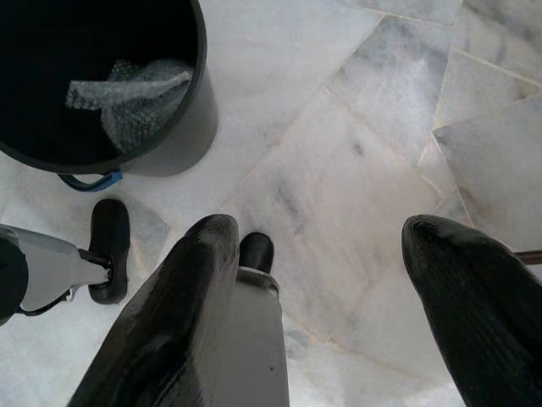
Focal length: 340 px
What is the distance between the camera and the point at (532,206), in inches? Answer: It's roughly 26.2 in from the lens.
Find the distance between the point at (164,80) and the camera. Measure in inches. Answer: Estimated at 22.7 in.
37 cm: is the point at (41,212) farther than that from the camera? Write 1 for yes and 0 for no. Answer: 1
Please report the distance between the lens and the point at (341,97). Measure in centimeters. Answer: 65.3 cm.
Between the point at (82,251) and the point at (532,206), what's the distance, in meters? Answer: Around 0.809 m, point to point.
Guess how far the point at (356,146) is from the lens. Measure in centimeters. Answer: Roughly 65.6 cm from the viewpoint.
